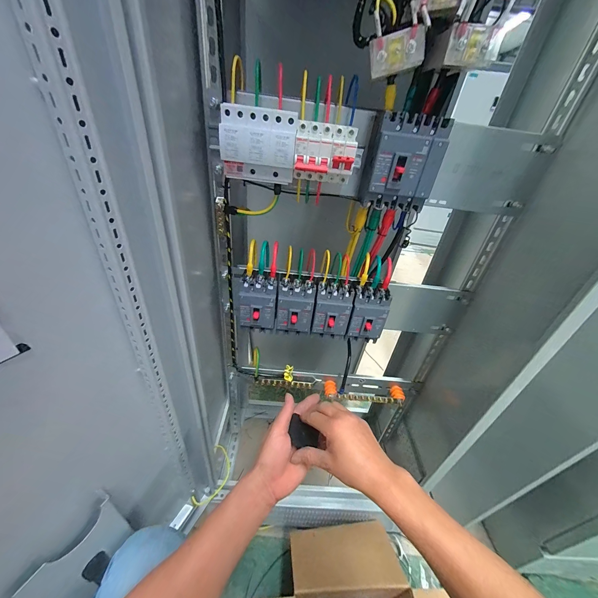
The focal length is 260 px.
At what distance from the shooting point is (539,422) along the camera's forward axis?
58.4cm

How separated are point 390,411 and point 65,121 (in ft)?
3.451

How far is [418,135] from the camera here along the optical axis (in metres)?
0.373

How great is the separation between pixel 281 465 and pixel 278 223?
0.567m

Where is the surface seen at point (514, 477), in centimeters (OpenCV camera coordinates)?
(52.5, 43.4, 62.7)

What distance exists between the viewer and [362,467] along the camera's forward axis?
34.0 cm

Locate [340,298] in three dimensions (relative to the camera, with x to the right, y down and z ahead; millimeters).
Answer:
(85, -2, 533)

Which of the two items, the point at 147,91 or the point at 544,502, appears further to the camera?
the point at 544,502

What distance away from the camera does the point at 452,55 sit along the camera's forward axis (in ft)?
1.027

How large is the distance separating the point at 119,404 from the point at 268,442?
224 millimetres

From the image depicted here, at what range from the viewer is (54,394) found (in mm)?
292

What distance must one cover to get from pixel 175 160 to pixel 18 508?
499 millimetres

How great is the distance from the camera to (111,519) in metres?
0.374

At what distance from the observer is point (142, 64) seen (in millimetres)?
224

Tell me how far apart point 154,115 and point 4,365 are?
0.263 m

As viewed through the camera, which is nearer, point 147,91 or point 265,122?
point 147,91

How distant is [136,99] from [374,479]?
48.2cm

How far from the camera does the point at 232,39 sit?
0.459 meters

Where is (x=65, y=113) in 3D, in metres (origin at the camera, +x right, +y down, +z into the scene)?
(-0.176, -0.140, 0.195)

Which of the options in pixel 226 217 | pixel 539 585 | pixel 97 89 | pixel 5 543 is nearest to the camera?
pixel 97 89

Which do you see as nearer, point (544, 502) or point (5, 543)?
point (5, 543)

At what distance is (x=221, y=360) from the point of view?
70.8 cm

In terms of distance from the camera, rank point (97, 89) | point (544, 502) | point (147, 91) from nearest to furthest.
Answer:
1. point (97, 89)
2. point (147, 91)
3. point (544, 502)
